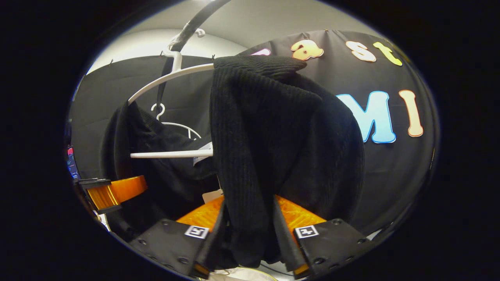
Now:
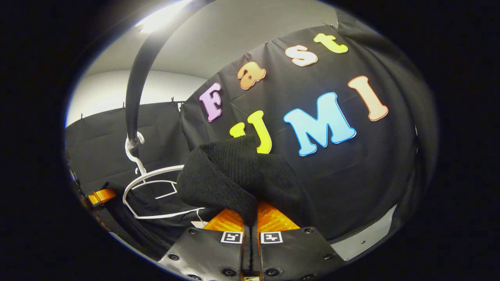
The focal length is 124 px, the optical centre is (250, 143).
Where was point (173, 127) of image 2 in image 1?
[206, 80]
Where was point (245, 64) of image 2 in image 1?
[302, 40]
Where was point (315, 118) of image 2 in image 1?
[364, 109]
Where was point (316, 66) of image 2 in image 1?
[373, 64]
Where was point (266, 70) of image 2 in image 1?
[324, 51]
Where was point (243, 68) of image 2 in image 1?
[298, 43]
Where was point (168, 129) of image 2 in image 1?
[201, 83]
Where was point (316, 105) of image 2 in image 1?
[367, 98]
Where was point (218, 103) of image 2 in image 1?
hidden
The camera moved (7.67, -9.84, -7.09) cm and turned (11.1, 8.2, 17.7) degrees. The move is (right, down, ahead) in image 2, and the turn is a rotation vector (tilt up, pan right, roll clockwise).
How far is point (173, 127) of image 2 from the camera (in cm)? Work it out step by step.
In image 1: (206, 80)
Lens distortion: too large to triangulate
Depth by eye ≈ 109.3 cm
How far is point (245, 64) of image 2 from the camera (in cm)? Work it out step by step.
In image 1: (302, 40)
Lens distortion: too large to triangulate
Depth by eye ≈ 81.5 cm
